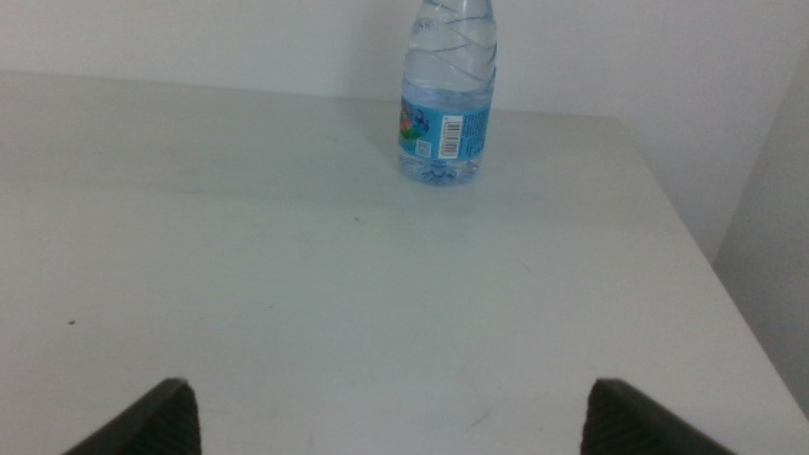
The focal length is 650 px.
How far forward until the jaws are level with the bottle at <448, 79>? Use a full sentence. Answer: The bottle at <448, 79> lies ahead of the gripper tips, along the gripper axis, by 356 mm.
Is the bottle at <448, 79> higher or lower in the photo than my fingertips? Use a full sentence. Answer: In the photo, the bottle at <448, 79> appears higher than the fingertips.
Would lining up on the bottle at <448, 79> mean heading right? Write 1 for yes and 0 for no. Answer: 1
